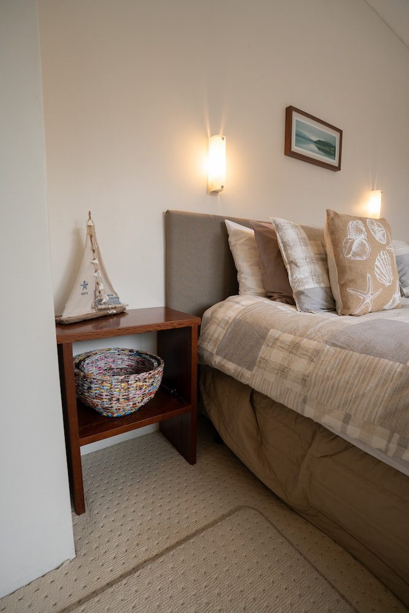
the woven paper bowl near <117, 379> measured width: 0.31 m
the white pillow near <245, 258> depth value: 1.66 m
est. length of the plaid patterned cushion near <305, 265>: 0.39 m
